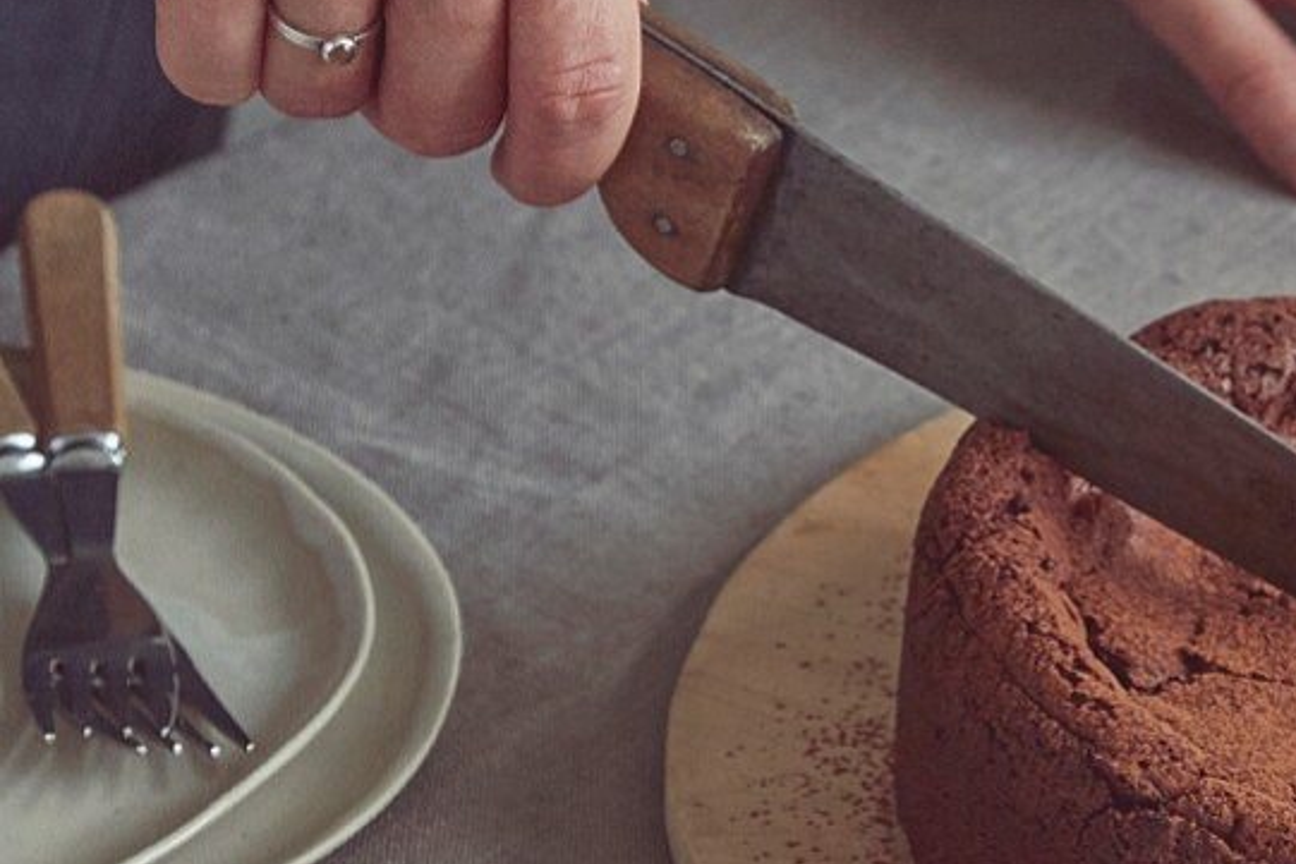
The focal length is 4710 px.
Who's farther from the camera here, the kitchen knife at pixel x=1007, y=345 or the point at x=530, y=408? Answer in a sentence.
Of the kitchen knife at pixel x=1007, y=345 and the point at x=530, y=408, the more distant from the viewpoint is the point at x=530, y=408.
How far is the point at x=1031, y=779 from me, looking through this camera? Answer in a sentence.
The point at x=1031, y=779 has a depth from the camera of 87.6 cm.
